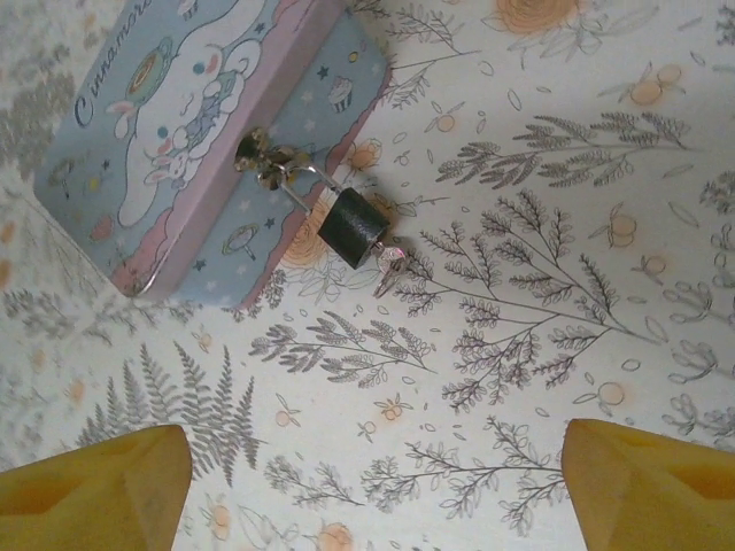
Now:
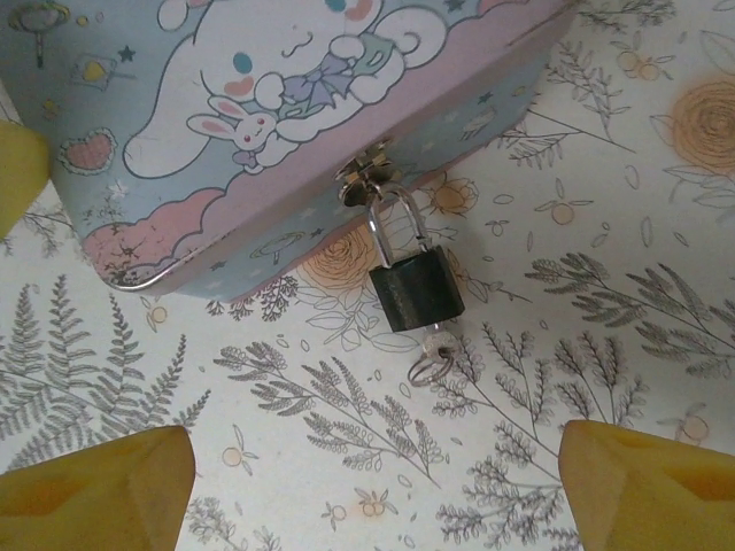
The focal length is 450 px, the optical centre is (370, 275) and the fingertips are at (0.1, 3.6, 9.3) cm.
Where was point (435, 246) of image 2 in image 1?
[347, 189]
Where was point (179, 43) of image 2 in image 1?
[129, 141]
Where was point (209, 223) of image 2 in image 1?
[170, 230]
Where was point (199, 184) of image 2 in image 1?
[159, 211]
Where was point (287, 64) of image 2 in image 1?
[185, 118]
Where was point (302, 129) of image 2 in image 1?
[202, 148]
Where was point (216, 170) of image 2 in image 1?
[165, 198]
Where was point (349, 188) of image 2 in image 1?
[262, 176]
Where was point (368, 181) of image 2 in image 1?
[272, 165]
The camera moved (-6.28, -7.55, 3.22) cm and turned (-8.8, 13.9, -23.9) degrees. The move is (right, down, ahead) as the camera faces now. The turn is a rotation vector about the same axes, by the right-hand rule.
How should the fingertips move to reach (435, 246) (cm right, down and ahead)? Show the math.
Match in image 1: (347, 189)
Lens distortion: small
Without the rotation = (347, 189) rotated by (8.8, -13.9, 23.9) degrees = (289, 86)
Parallax in y = 86 - 246 = -160 px
Pixels from centre = 86 - 275 = -189 px
Depth = (focal length * move down - pixels from centre * move ahead) / parallax = (450 * (-7.55) - (-189) * 3.22) / (-160) = (-3397.5 - (-608.58)) / (-160) = -2788.92 / (-160) = 17.4 cm
Right of the camera = (x - centre x) * depth / focal length = (435 - 370) * 17.4 / 450 = 2.5 cm
Down from the camera = (y - centre y) * depth / focal length = (246 - 275) * 17.4 / 450 = -1.1 cm
From the fingertips = (right, down, depth) - fingertips = (2.5, -1.1, 17.4) - (0.1, 3.6, 9.3) = (2.4, -4.7, 8.1) cm
Would closing now pinch that exact spot? no
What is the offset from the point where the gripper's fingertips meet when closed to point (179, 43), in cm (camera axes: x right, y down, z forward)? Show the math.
Match in image 1: (129, 141)
Lens distortion: small
Without the rotation = (129, 141) rotated by (8.8, -13.9, 23.9) degrees = (56, -107)
Parallax in y = -107 - 43 = -150 px
Pixels from centre = -107 - 275 = -382 px
Depth = (focal length * move down - pixels from centre * move ahead) / parallax = (450 * (-7.55) - (-382) * 3.22) / (-150) = (-3397.5 - (-1230.04)) / (-150) = -2167.46 / (-150) = 14.4 cm
Right of the camera = (x - centre x) * depth / focal length = (179 - 370) * 14.4 / 450 = -6.1 cm
Down from the camera = (y - centre y) * depth / focal length = (43 - 275) * 14.4 / 450 = -7.4 cm
From the fingertips = (right, down, depth) - fingertips = (-6.1, -7.4, 14.4) - (0.1, 3.6, 9.3) = (-6.2, -11.0, 5.1) cm
Would closing now pinch that exact spot? no
